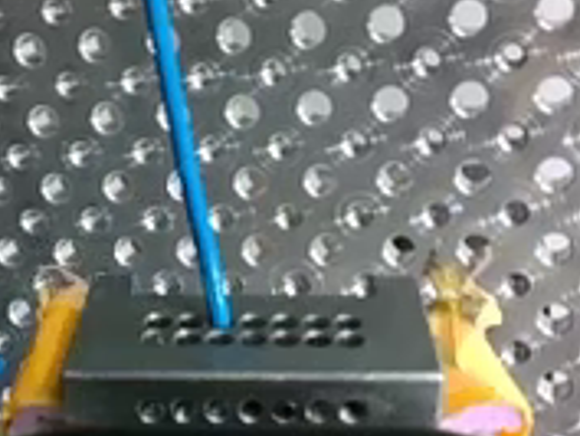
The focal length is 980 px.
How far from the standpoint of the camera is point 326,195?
29.2 cm

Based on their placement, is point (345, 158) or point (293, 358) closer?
point (293, 358)

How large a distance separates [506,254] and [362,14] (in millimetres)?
79

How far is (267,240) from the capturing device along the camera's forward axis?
301 millimetres

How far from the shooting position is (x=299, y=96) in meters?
0.28

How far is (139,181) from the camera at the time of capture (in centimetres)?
30.5

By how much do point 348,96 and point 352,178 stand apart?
24mm

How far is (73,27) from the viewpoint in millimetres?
295

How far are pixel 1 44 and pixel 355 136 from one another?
112 mm

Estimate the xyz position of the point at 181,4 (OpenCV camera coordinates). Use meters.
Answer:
(-0.031, -0.061, 0.285)

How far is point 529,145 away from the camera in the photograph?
27.3cm

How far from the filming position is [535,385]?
294 millimetres

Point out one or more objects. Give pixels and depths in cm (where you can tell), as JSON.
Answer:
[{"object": "thin blue cable", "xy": [175, 93]}, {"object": "grey metal block connector", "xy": [247, 372], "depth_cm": 10.5}]

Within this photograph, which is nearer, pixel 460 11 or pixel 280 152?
pixel 460 11

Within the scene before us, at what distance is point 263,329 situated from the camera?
113 millimetres

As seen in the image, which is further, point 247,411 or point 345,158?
point 345,158

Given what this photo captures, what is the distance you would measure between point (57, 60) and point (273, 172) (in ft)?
0.24

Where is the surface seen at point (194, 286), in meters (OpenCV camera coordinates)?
(-0.030, 0.022, 0.310)
